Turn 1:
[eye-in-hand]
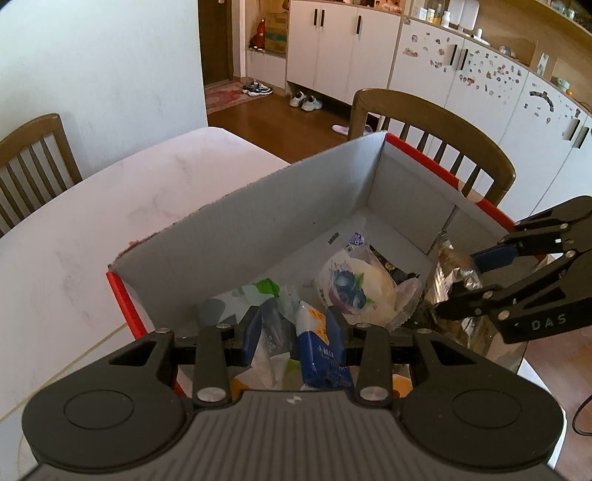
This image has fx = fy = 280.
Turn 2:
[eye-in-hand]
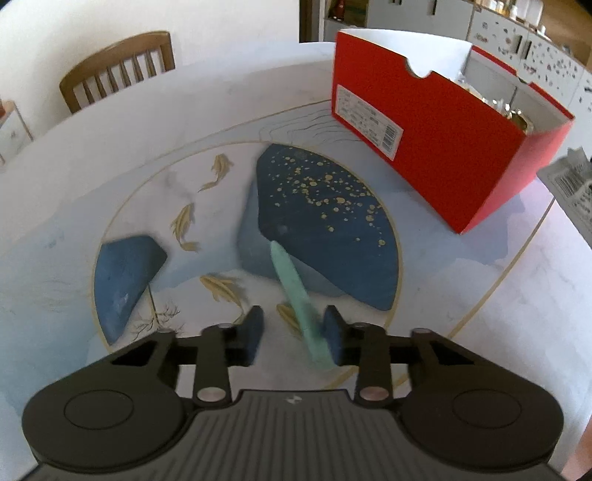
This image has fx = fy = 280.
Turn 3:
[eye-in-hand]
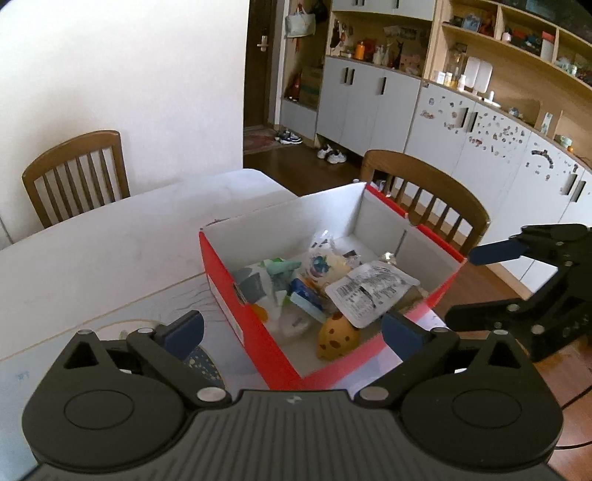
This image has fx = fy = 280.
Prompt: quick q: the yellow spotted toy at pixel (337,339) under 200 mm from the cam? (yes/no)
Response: No

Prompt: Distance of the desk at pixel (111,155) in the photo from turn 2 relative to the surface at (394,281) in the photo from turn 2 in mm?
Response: The vector from the surface at (394,281) in the photo from turn 2 to the desk at pixel (111,155) in the photo from turn 2 has a length of 324 mm.

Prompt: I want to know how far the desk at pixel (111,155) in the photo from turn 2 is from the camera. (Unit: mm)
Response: Relative to the camera, the desk at pixel (111,155) in the photo from turn 2 sits at a depth of 263 mm.

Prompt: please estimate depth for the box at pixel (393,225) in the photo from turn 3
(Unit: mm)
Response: In camera coordinates, the box at pixel (393,225) in the photo from turn 3 has a depth of 370 mm.

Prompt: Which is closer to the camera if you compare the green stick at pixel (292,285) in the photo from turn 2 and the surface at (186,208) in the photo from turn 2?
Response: For the green stick at pixel (292,285) in the photo from turn 2 versus the surface at (186,208) in the photo from turn 2, closer to the camera is the green stick at pixel (292,285) in the photo from turn 2.

